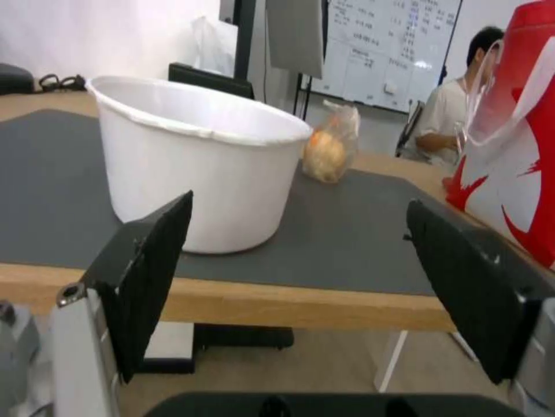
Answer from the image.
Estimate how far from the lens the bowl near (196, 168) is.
The camera is 9.2 in from the bowl near (196, 168).
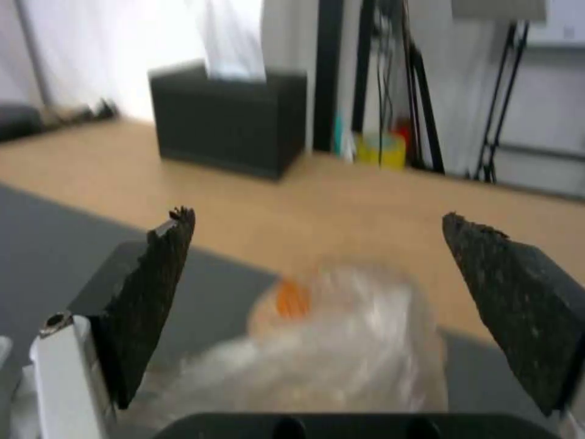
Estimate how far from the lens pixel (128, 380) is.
The camera is 3.1 in from pixel (128, 380).
